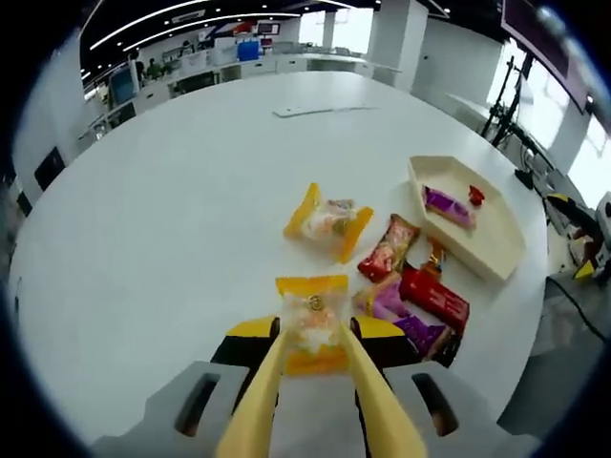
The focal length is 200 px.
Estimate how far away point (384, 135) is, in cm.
34.2
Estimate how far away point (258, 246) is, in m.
0.178
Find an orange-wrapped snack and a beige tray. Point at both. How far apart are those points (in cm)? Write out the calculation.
Orange-wrapped snack: at (334, 223), depth ~ 15.7 cm
Beige tray: at (451, 176), depth ~ 27.2 cm
Offset across the image ~ 22.9 cm
Depth offset = 27.2 - 15.7 = 11.5 cm
Distance = sqrt(offset across the image**2 + depth offset**2) = sqrt(22.9**2 + 11.5**2) = 25.6 cm
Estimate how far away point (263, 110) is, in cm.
38.8
